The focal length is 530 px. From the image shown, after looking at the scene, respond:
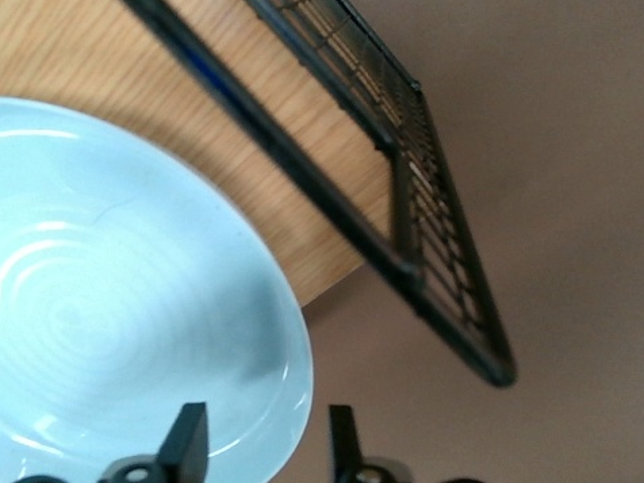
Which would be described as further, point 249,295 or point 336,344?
point 336,344

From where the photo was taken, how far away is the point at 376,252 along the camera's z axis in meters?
0.080

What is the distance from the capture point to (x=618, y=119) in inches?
11.85

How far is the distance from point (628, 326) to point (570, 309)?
42 mm

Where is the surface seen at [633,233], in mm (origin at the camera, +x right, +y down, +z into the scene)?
(194, -5, 330)

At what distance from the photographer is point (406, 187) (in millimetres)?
106

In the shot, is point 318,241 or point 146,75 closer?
point 146,75

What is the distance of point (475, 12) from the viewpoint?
283 millimetres

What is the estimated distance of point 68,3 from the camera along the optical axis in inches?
6.00

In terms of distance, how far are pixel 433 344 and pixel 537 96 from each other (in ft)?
0.596

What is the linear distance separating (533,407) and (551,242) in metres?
0.140

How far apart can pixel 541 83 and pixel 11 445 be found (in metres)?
0.327

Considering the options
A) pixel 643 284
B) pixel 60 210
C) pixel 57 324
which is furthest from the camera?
pixel 643 284

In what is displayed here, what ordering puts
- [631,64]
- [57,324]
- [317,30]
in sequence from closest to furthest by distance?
1. [317,30]
2. [57,324]
3. [631,64]

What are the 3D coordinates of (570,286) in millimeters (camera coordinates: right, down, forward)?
(164, 30, 351)

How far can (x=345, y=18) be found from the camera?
25.8cm

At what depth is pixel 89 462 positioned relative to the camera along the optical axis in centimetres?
23.2

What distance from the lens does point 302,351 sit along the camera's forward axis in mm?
182

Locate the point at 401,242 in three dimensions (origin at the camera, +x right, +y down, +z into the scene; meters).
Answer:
(0.013, 0.000, 0.085)

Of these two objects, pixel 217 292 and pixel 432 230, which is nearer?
pixel 432 230

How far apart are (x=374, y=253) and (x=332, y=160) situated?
91 millimetres

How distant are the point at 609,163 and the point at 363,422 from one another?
0.861 feet

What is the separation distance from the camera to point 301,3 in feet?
0.541
